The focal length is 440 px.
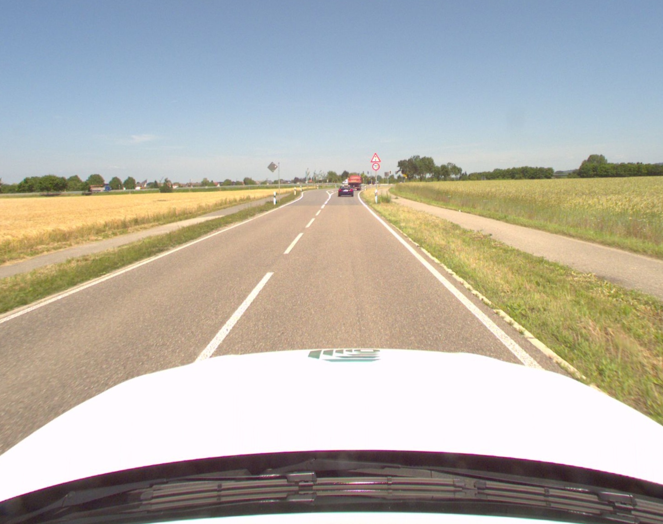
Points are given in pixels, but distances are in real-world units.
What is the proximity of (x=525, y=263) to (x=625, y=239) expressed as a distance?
211 inches

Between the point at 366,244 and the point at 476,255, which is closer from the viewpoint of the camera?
the point at 476,255

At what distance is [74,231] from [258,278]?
15.4 m

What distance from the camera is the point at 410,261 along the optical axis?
335 inches

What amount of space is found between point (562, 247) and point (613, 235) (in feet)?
8.58

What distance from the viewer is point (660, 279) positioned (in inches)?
321

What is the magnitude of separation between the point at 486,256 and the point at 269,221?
10.8 meters

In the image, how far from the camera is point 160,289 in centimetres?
684

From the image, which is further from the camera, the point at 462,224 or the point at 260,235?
the point at 462,224

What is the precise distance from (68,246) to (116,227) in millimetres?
5988

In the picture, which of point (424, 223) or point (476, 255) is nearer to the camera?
point (476, 255)

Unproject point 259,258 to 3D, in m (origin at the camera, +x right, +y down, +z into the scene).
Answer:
(-1.49, -0.11, 9.23)

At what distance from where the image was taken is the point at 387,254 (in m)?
9.38

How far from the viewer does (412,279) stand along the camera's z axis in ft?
23.0

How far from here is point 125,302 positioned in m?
6.16

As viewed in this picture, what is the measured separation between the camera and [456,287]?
6536 mm

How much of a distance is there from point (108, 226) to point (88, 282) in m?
15.6

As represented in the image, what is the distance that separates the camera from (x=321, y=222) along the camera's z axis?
17.1 metres

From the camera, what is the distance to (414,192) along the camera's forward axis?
49.5m

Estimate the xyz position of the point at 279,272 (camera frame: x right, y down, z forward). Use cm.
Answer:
(-89, 16, 771)

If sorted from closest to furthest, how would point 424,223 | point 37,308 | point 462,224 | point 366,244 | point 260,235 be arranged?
point 37,308 < point 366,244 < point 260,235 < point 424,223 < point 462,224

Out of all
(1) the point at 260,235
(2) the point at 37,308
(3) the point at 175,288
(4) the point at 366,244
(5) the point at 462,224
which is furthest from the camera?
(5) the point at 462,224

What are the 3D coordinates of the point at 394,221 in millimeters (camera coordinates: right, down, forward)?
(2434, -1597, 17086)
